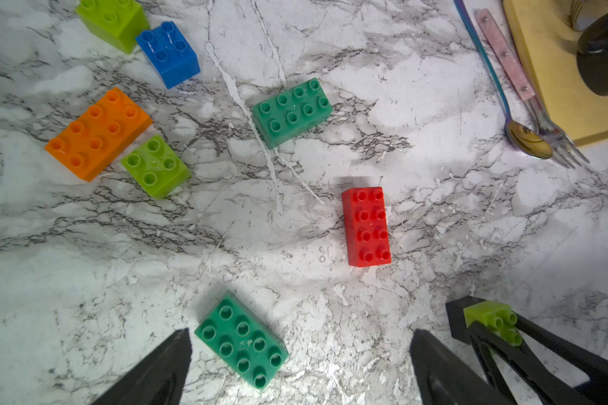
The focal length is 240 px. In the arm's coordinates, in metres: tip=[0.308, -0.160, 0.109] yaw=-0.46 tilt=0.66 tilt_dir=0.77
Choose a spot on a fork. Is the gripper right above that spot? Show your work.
Fork: pixel (558, 140)
Where the gripper would land: (266, 292)
Gap right in the picture ≈ 0.349 m
Gap up in the picture ≈ 0.154 m
Picture right, in the arm's axes = (cos(yaw), sin(yaw)) = (cos(-0.46), sin(-0.46)) = (0.896, -0.444)
Picture up, in the arm's axes = (-sin(yaw), cos(yaw)) = (0.444, 0.896)
Move = gap right × picture right + gap up × picture up = 0.349 × (0.896, -0.444) + 0.154 × (0.444, 0.896) = (0.381, -0.017) m
Target = tip + move = (0.308, -0.160) + (0.381, -0.017) = (0.689, -0.177) m
Length of the move = √(0.381² + (-0.017)²) = 0.381 m
Lined up (within 0.02 m)? 0.381 ≥ 0.02, so no
